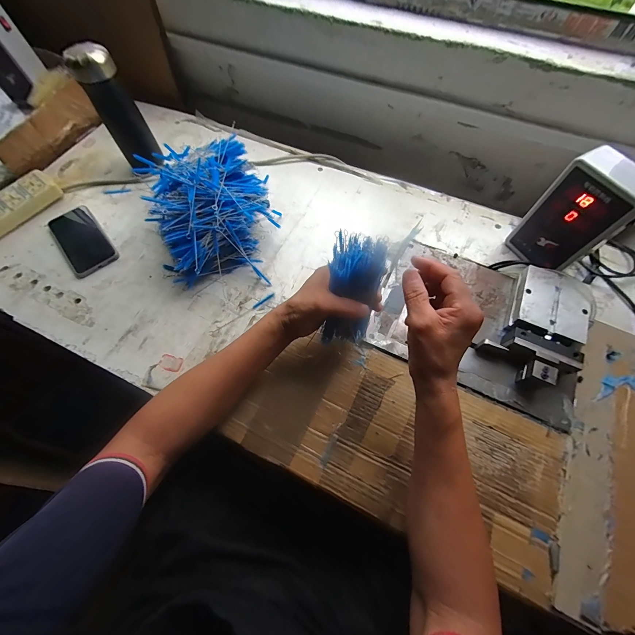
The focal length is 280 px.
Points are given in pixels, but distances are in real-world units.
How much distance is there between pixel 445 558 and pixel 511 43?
746 mm

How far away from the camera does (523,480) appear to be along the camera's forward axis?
1.243 ft

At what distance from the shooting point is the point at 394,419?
41.4 centimetres

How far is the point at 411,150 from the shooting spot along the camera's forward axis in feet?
2.233

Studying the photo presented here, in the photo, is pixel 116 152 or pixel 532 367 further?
pixel 116 152

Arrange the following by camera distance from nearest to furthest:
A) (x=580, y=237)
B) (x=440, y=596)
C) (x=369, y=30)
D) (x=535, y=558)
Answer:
(x=440, y=596) < (x=535, y=558) < (x=580, y=237) < (x=369, y=30)

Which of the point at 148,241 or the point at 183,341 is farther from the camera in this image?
the point at 148,241

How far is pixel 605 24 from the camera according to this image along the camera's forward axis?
44.2 centimetres

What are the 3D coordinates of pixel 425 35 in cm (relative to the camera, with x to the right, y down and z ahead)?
(18.7, -48.9, 49.4)

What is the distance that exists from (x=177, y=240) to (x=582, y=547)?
27.32 inches

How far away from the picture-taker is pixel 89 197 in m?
0.613

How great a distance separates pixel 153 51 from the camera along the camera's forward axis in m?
0.681

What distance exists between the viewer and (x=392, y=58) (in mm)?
538

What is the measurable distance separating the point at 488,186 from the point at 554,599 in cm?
72.6

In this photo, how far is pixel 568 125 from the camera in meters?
0.510

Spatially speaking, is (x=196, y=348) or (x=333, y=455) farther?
(x=196, y=348)

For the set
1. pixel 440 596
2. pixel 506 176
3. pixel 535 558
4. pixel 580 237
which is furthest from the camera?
pixel 506 176

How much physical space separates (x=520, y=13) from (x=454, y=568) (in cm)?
79.8

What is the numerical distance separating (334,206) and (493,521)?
1.901 feet

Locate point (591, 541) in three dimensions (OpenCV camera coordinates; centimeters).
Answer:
(33.8, 27.6, 35.1)

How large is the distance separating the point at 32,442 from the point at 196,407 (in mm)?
1121

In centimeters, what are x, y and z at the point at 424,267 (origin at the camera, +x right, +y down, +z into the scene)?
(11.8, -5.5, 31.6)

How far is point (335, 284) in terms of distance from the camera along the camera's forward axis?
1.165 ft
